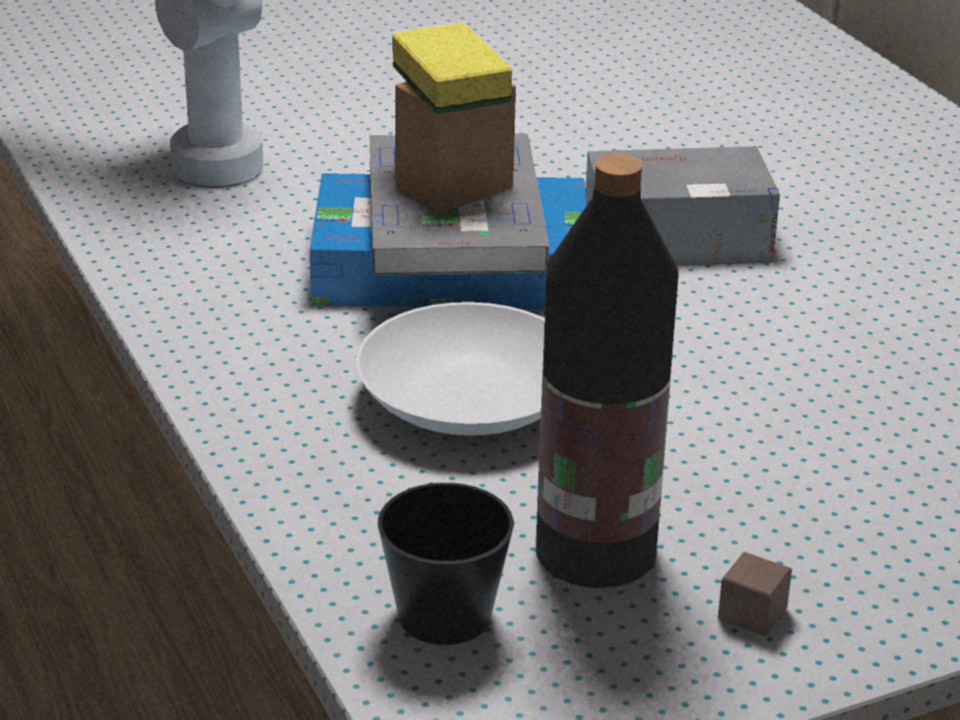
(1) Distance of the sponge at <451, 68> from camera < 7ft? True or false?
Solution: True
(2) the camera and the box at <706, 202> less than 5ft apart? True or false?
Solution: False
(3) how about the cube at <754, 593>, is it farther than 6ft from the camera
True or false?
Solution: False
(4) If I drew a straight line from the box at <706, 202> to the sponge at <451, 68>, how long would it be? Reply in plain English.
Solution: Just about 0.9ft.
